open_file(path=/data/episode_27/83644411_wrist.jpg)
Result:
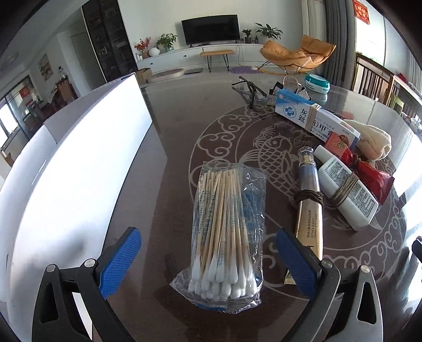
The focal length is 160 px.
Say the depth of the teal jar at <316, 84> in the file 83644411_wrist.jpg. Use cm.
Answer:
~27.9 cm
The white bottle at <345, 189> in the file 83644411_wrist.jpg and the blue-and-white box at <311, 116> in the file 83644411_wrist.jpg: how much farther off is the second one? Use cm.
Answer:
~5.9 cm
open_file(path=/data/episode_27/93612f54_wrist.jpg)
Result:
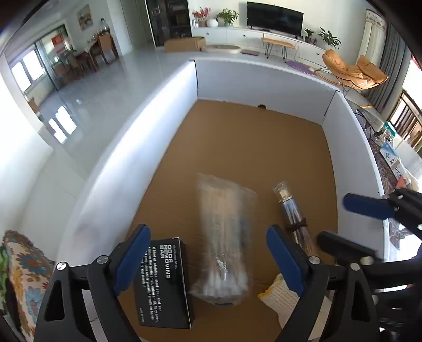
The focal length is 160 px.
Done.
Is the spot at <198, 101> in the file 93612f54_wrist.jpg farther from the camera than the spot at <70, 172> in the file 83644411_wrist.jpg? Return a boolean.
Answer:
true
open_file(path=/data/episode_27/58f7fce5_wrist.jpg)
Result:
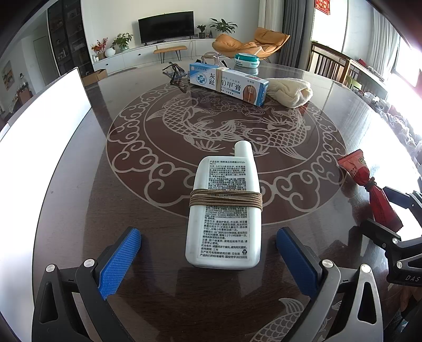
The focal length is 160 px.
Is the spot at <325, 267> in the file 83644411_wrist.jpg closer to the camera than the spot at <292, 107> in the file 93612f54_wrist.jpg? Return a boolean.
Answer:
true
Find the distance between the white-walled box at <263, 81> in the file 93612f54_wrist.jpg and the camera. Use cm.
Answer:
~24.1 cm
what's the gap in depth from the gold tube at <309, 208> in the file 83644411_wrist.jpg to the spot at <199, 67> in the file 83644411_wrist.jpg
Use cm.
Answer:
~201.4 cm
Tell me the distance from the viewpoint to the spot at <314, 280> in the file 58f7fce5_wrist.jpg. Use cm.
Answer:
~5.5 cm
